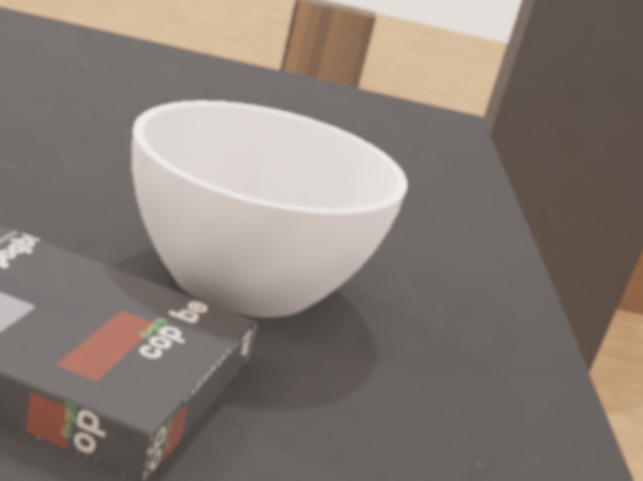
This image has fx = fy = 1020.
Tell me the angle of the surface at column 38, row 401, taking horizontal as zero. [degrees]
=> 89
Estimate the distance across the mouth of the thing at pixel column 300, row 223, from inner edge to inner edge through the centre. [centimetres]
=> 10.7
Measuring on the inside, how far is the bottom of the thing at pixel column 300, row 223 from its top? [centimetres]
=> 5.5
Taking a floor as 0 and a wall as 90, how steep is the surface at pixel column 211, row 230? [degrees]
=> 77
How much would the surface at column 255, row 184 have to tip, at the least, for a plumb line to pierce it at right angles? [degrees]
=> 65
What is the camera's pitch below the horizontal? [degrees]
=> 23
